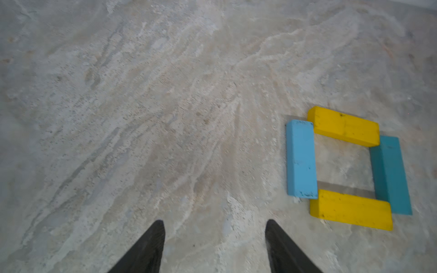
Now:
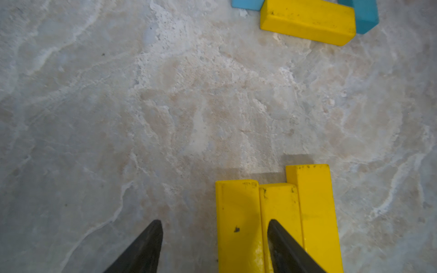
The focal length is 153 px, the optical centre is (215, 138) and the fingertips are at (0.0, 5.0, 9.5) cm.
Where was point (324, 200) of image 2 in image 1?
out of view
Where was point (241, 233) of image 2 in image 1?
out of view
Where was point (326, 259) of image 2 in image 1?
out of view
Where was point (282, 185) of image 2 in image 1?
out of view
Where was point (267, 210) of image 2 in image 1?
out of view
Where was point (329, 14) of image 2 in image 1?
[369, 212]
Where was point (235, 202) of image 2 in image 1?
out of view
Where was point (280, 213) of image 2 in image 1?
out of view
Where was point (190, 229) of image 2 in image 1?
out of view
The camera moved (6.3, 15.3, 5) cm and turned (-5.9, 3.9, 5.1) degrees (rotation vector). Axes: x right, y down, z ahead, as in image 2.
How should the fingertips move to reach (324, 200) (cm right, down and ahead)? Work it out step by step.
Match in image 1: out of view, so can't triangulate
Depth ≈ 11.7 cm
Right of the camera ≈ 8.3 cm
Down from the camera ≈ 4.4 cm
Offset = (right, down, depth) - fingertips = (8.3, 4.4, 11.7) - (0.0, 5.0, 9.5) = (8.3, -0.6, 2.2) cm
Between the fingers? no
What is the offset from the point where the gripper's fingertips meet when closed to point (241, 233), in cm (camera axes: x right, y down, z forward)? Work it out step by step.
Match in image 1: out of view, so can't triangulate
Depth ≈ 10.4 cm
Right of the camera ≈ 1.8 cm
Down from the camera ≈ 6.0 cm
Offset = (right, down, depth) - fingertips = (1.8, 6.0, 10.4) - (0.0, 5.0, 9.5) = (1.8, 1.0, 0.9) cm
Between the fingers? maybe
